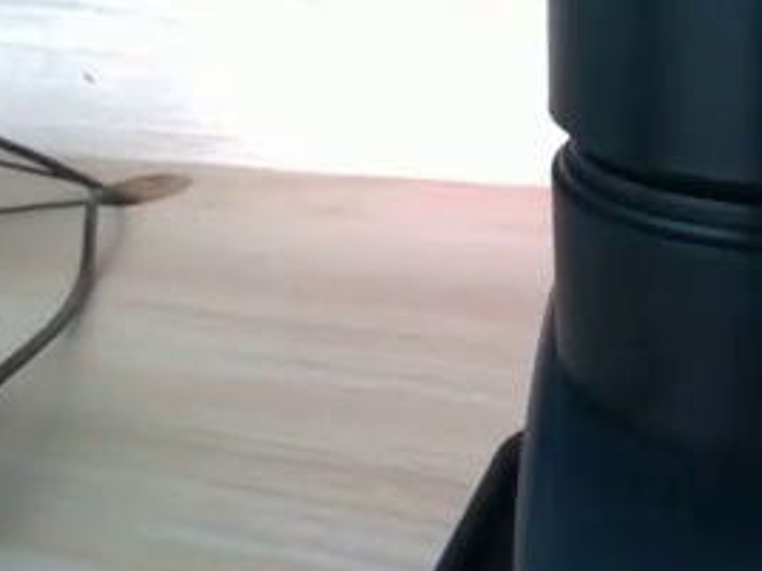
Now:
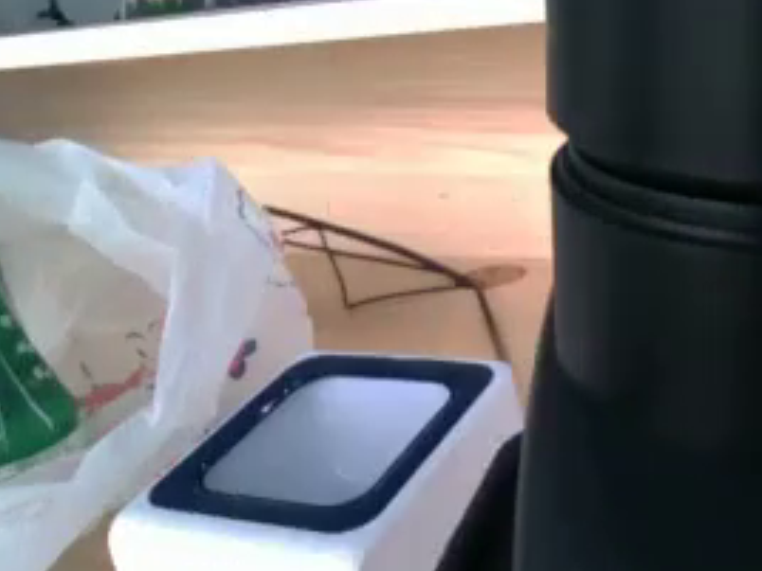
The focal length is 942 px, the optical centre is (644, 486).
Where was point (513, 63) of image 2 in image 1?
out of view
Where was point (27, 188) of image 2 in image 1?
out of view
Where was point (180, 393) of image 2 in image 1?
out of view
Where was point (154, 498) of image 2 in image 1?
out of view
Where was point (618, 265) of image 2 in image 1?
on the gripper
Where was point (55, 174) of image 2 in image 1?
out of view
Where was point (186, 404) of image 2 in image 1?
out of view
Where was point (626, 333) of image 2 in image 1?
on the gripper
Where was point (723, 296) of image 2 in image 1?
on the gripper
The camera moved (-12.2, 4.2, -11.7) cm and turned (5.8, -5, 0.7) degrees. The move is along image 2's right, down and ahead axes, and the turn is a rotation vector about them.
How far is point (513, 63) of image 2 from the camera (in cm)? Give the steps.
Same point in image 1: out of view, so can't triangulate
Depth by eye ≈ 61.0 cm
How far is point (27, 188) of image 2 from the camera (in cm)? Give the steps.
Same point in image 1: out of view, so can't triangulate
Depth by eye ≈ 49.2 cm
